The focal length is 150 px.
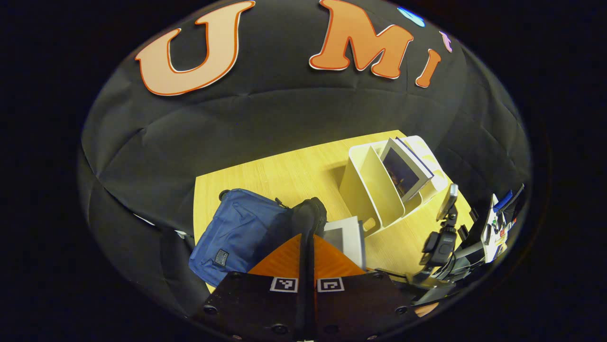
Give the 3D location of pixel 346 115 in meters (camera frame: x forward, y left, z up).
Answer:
(0.530, -0.171, 0.259)

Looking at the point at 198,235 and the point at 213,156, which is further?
the point at 213,156

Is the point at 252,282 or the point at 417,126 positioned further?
the point at 417,126

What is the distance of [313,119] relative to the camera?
49.8cm

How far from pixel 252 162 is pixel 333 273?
588mm

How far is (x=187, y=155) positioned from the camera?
1.357 feet

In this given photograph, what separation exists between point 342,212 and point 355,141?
0.404 meters

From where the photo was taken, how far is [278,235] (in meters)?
0.351

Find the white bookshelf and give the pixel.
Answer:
(374, 190)

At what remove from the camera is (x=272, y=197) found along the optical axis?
1.678 feet

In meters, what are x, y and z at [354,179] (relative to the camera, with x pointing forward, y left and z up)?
(0.405, -0.146, -0.015)

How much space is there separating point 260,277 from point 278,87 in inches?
16.89

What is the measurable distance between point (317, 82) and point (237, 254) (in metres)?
0.553

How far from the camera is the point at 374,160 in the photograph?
0.412 meters

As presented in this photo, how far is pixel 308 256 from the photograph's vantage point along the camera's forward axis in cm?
10.1

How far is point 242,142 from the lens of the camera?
1.586ft

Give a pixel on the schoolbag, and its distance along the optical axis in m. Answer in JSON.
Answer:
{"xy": [237, 232], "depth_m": 0.330}

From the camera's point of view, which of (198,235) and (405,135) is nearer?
(198,235)

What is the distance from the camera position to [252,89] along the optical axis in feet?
1.041
